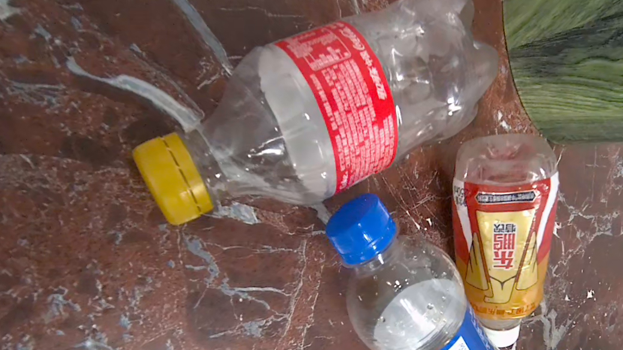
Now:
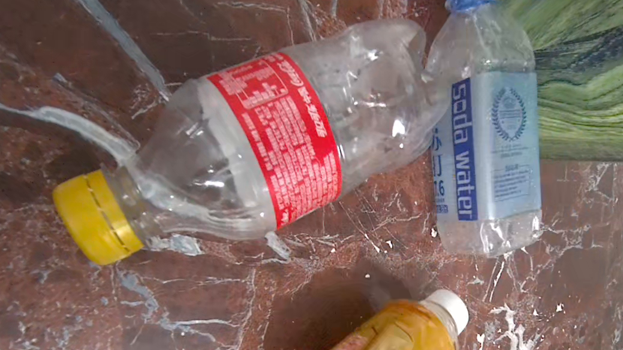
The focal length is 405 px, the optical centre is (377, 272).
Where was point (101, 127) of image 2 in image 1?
[170, 96]
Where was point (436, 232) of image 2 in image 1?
hidden
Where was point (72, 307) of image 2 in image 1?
[143, 268]
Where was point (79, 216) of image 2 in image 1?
[159, 173]
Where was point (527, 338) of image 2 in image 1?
[559, 323]
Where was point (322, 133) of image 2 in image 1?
[383, 95]
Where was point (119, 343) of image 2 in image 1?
[183, 306]
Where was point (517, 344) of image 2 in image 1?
[549, 329]
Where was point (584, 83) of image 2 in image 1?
[622, 58]
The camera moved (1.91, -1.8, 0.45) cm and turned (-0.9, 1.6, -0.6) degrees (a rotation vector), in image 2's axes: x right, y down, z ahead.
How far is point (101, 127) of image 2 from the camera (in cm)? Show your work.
Match in image 1: (170, 96)
Lens distortion: small, but non-square pixels can throw off triangulation
Estimated depth ≈ 15.7 cm
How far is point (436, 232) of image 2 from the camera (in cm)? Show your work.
Match in image 1: hidden, so can't triangulate
Estimated depth ≈ 29.0 cm
